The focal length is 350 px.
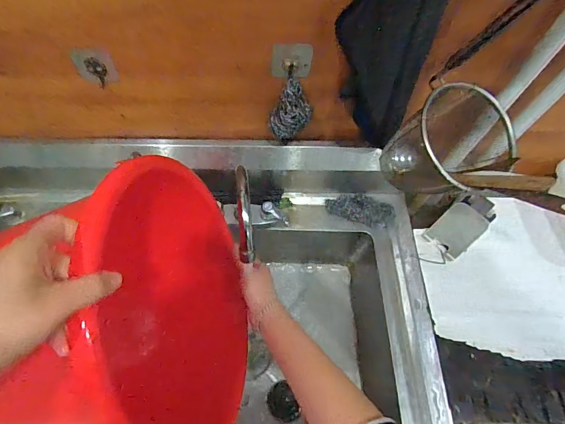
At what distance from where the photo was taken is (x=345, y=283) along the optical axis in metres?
0.824

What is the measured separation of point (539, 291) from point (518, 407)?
0.197 metres

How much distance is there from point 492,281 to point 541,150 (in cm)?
26.4

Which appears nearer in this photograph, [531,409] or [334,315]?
[531,409]

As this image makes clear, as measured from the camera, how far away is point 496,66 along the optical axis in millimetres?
501

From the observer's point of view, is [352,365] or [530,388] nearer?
[530,388]

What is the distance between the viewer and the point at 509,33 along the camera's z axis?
0.474m

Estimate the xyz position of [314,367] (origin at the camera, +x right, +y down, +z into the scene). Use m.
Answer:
(0.037, 0.187, 0.427)

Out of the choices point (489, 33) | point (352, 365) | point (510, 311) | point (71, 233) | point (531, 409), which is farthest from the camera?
point (352, 365)

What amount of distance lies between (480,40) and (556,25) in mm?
154

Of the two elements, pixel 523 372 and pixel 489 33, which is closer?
pixel 489 33

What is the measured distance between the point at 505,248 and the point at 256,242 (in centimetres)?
48.4

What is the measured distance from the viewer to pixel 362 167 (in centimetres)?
63.6

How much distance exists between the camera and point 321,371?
0.422 meters

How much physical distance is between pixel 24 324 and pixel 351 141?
0.542 meters

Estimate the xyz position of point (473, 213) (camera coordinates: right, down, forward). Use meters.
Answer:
(0.336, 0.002, 0.656)

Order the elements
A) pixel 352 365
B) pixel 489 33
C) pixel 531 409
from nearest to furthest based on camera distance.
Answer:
pixel 489 33 → pixel 531 409 → pixel 352 365

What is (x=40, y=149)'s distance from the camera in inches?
31.42

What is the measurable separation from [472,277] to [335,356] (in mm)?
304

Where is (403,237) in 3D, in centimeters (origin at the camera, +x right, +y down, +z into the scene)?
(22.5, 4.8, 68.0)

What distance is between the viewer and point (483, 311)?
62.9 cm

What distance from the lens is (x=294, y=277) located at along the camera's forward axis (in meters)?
0.821

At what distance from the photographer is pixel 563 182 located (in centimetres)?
69.3
